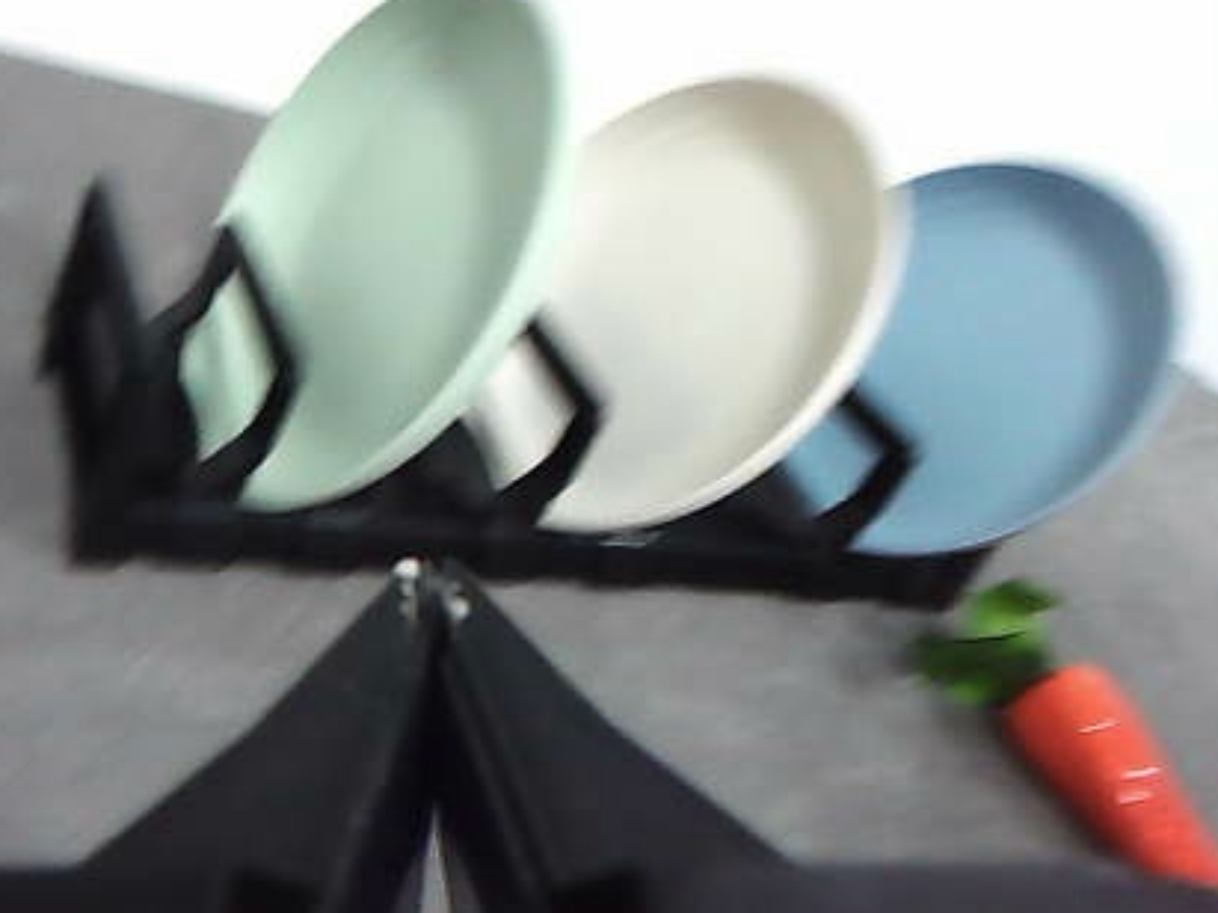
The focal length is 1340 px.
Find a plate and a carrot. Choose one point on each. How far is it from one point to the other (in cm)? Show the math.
Plate: pixel (1023, 351), depth ≈ 60.7 cm
Carrot: pixel (1077, 727), depth ≈ 51.0 cm
Offset in the image plane ≈ 14.3 cm
Depth offset = 60.7 - 51.0 = 9.7 cm
Distance = √(offset in the image plane² + depth offset²) = √(14.3² + 9.7²) = 17.3 cm
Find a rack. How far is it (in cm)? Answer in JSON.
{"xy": [149, 496], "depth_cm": 44.3}
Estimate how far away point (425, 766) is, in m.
0.12
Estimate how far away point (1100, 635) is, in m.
0.65
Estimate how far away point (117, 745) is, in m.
0.37
